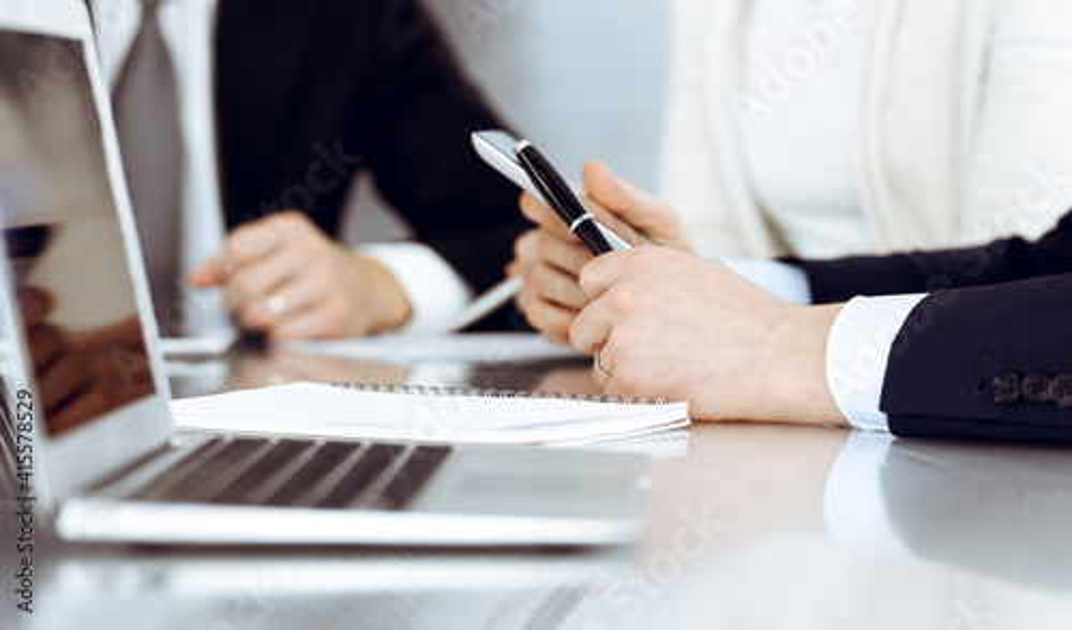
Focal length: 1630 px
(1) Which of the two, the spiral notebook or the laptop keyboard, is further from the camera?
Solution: The spiral notebook.
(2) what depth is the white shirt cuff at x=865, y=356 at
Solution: 76.9 cm.
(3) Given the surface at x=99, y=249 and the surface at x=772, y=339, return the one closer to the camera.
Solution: The surface at x=99, y=249.
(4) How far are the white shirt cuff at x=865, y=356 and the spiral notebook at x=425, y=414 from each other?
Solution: 20.9 cm.
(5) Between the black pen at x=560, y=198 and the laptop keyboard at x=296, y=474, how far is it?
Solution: 29.4 cm.
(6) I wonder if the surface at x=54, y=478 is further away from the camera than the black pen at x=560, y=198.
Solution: No.
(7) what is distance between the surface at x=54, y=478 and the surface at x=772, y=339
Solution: 36.9 cm.
